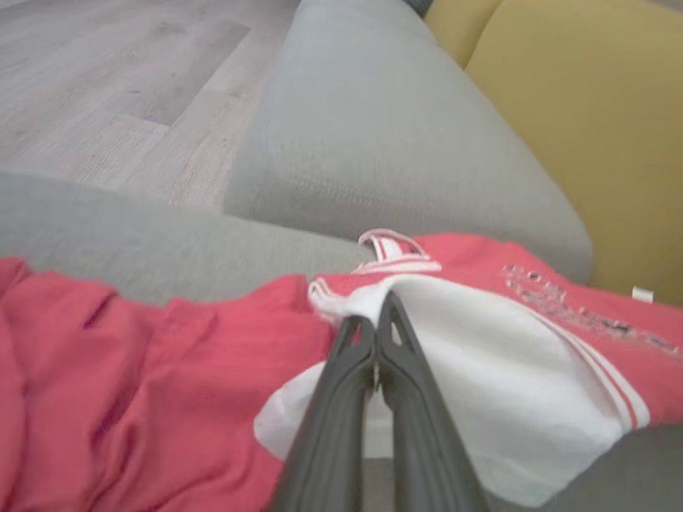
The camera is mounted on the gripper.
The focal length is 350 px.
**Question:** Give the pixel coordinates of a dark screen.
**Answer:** I don't see any dark screen in this image.

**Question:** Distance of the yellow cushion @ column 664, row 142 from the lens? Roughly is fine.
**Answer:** It's 19 in away.

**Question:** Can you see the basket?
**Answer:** no

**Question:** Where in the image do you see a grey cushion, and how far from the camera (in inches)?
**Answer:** column 380, row 142, 18 in

